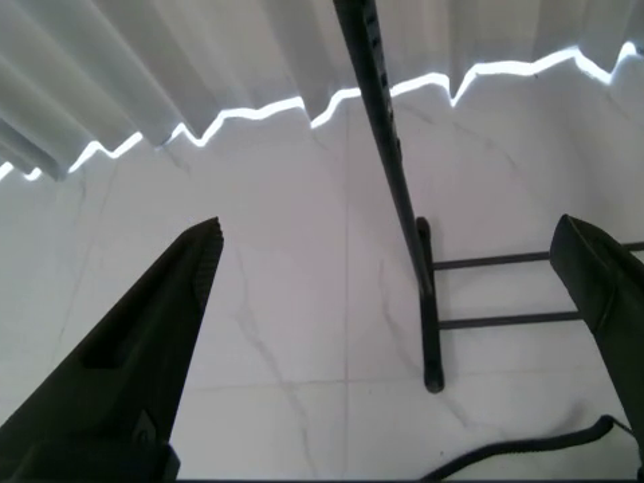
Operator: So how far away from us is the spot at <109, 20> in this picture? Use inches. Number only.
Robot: 41.8
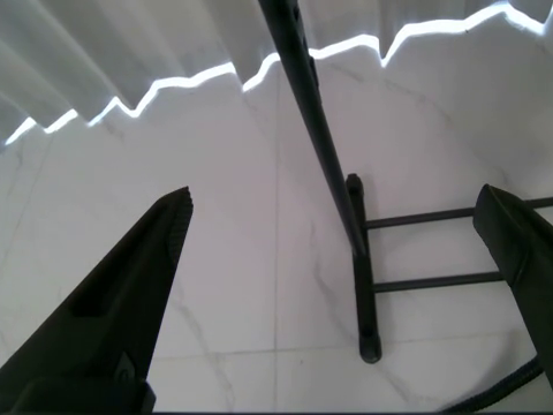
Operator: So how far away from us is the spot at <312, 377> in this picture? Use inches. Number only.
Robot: 26.9
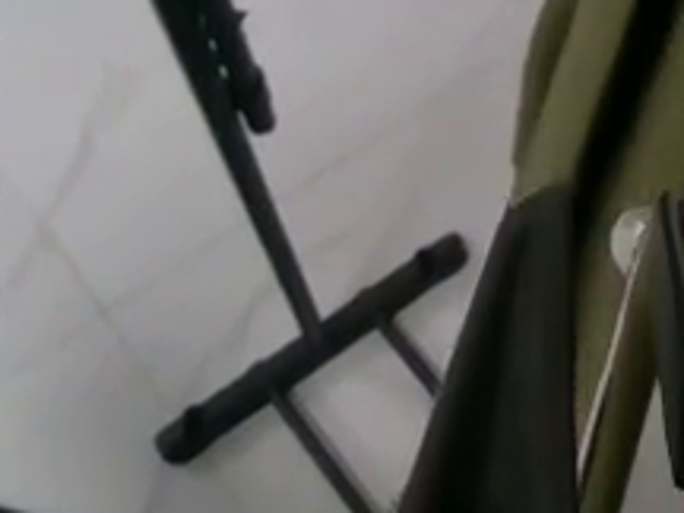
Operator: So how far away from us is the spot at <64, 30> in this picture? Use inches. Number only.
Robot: 54.0
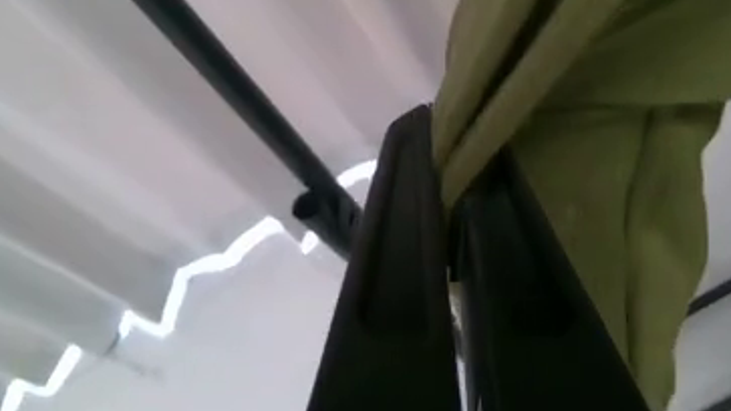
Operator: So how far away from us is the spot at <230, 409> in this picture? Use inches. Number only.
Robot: 49.5
